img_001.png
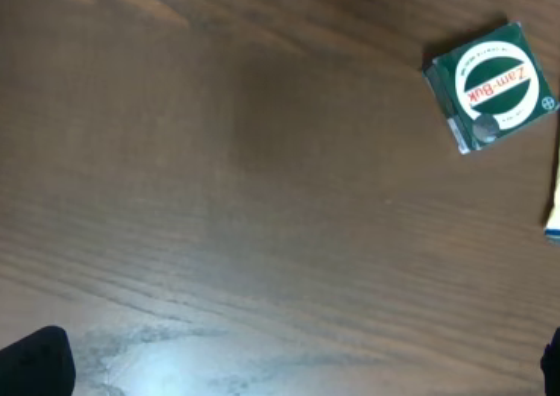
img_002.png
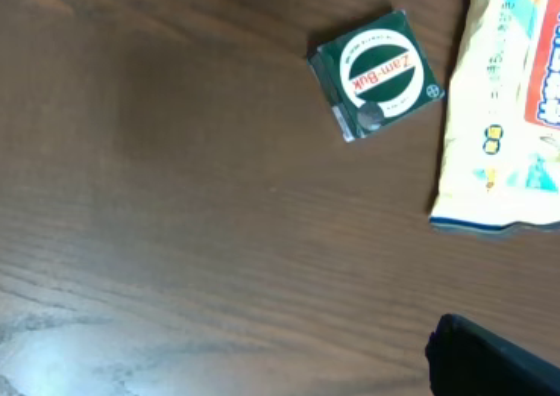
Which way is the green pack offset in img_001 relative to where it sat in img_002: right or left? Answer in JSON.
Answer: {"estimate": "right"}
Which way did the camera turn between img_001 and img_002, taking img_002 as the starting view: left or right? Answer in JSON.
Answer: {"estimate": "left"}
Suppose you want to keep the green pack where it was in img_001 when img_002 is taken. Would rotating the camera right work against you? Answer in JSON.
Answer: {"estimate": "yes"}
